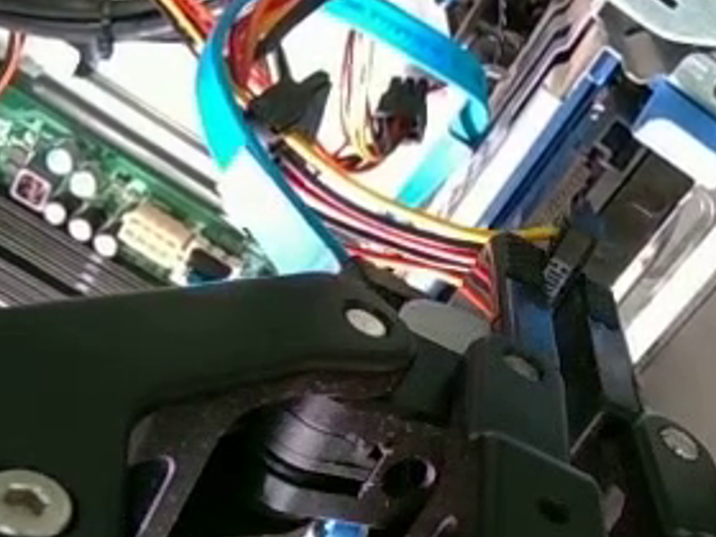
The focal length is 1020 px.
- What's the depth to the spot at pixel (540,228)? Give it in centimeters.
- Around 18.4 centimeters.
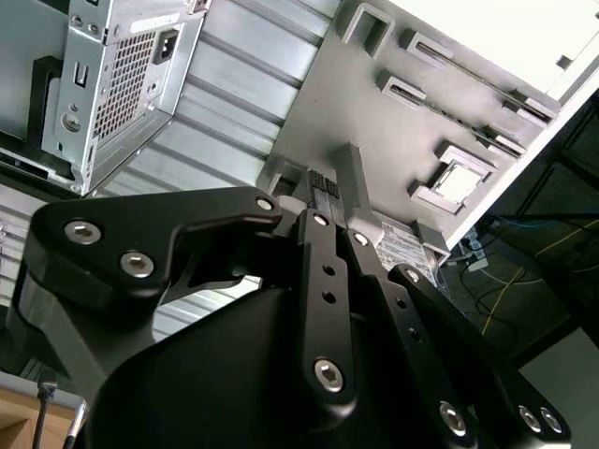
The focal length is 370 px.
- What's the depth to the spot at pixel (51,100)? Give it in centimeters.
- Around 18.0 centimeters.
